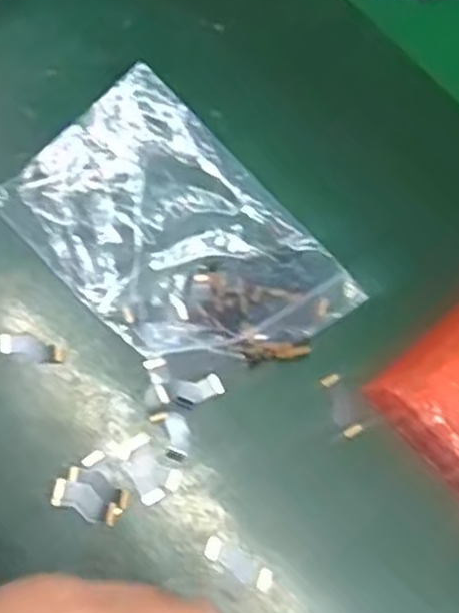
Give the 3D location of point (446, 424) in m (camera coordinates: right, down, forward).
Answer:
(0.085, 0.046, 0.291)

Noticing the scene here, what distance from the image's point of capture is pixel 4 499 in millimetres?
292

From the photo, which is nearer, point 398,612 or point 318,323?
point 398,612

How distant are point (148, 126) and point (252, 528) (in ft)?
0.619

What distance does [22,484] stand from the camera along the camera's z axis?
0.295 metres

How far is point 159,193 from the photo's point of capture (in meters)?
0.341

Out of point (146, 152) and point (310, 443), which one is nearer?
point (310, 443)

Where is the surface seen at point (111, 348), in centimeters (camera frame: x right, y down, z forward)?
(-5.2, 1.8, 31.9)

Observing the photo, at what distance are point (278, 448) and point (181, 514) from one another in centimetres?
4.9

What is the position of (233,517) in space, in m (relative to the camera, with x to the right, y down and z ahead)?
(0.002, 0.087, 0.301)

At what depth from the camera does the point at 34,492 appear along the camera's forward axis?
295 millimetres

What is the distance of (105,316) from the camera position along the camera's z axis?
0.323 m

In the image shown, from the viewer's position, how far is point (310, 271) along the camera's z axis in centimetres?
33.1

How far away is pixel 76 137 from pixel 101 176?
23 mm

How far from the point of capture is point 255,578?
0.961 feet

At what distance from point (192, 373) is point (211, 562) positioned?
7.9 centimetres

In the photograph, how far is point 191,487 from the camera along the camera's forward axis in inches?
11.93

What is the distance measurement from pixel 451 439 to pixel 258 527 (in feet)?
0.278

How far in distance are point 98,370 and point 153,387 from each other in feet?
0.082

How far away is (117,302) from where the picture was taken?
0.325m
